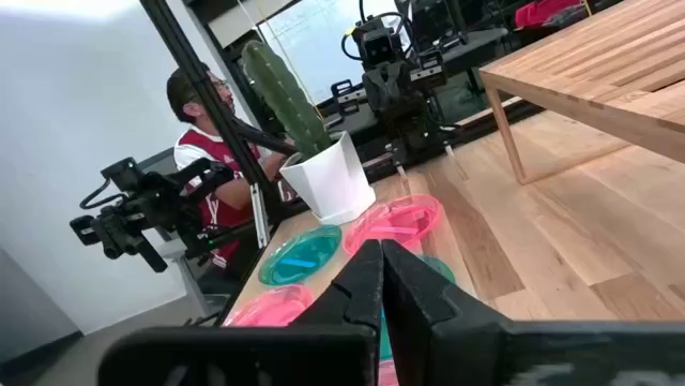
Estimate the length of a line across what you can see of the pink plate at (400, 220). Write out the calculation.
Physical size ≈ 16.2 cm
Opposite edges: (344, 237), (439, 214)
Size in the image = √((439 - 344)² + (237 - 214)²) = 98 px
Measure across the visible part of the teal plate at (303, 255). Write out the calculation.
Physical size ≈ 15.6 cm
Opposite edges: (264, 283), (340, 228)
Size in the image = √((340 - 264)² + (283 - 228)²) = 94 px
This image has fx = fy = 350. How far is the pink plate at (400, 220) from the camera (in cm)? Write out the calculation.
Depth = focal length · physical size / size in the image = 350 · 16.2 / 98 = 57.9 cm
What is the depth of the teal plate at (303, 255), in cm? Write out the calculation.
Depth = focal length · physical size / size in the image = 350 · 15.6 / 94 = 58.1 cm
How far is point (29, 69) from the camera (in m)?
2.488
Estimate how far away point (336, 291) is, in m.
0.070
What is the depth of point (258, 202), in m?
0.797
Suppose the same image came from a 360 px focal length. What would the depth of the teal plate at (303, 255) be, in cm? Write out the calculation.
Depth = focal length · physical size / size in the image = 360 · 15.6 / 94 = 59.7 cm
